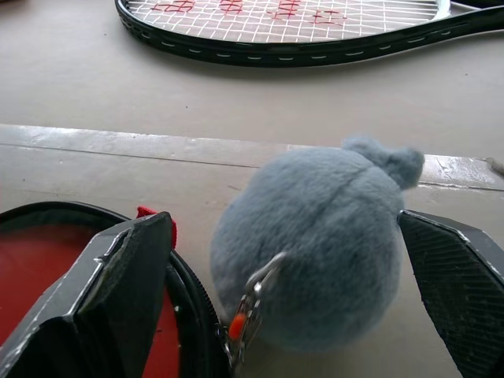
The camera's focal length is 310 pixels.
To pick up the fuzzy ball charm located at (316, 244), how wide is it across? Somewhere near 58 millimeters.
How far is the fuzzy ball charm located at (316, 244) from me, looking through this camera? Roughly 88 millimeters from the viewpoint.
